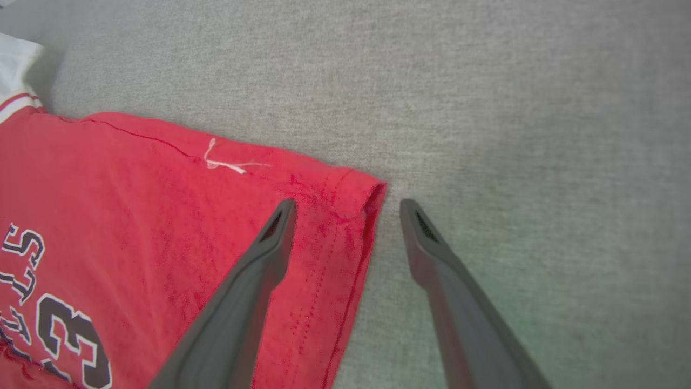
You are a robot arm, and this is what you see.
Let me know the depth of the point at (419, 151). Answer in centimeters.
=> 11 centimeters
Which of the two, the point at (196, 86) or the point at (583, 27), is further from the camera?
=> the point at (196, 86)
is the camera less than 23 centimeters away from the point at (387, 138)
Write 1 for yes and 0 for no.
=> 1
